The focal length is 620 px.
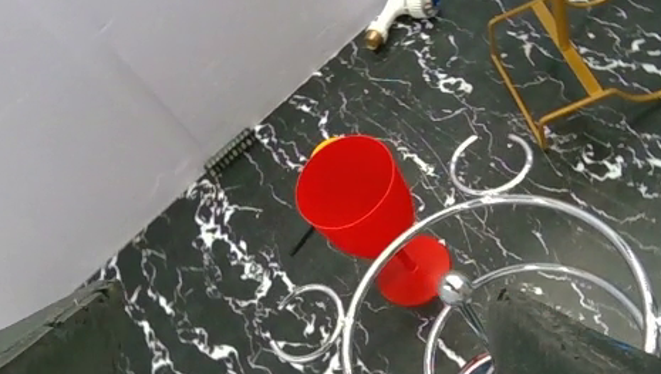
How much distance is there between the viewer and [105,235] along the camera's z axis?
765 millimetres

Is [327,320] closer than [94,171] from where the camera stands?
Yes

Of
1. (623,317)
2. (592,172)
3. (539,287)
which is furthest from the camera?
(592,172)

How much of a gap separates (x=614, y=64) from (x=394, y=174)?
0.319 m

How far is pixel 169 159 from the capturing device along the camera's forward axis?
0.764m

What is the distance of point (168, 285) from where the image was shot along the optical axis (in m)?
0.717

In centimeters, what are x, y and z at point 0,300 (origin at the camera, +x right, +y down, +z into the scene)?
(-40.4, 13.9, 73.0)

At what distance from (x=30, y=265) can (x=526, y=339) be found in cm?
73.0

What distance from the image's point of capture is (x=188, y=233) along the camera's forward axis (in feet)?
2.459

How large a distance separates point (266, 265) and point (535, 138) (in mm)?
310

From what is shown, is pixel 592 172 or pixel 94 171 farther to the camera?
pixel 94 171

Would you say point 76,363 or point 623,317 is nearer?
point 76,363

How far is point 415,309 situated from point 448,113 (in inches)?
9.11

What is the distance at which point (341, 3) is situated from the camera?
79.3 centimetres

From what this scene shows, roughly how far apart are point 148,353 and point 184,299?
0.071 m

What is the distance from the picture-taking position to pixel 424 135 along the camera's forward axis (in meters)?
0.682

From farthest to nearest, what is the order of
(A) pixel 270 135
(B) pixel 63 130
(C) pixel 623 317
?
(A) pixel 270 135
(B) pixel 63 130
(C) pixel 623 317

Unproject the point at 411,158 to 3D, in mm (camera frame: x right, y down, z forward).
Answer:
(87, -30, 672)

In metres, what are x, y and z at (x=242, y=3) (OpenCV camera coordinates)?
(-0.102, -0.210, 0.715)

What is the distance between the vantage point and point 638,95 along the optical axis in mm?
601

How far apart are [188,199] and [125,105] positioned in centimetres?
14.9

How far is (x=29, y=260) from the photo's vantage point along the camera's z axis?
2.376 feet

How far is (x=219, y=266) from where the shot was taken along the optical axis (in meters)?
0.700
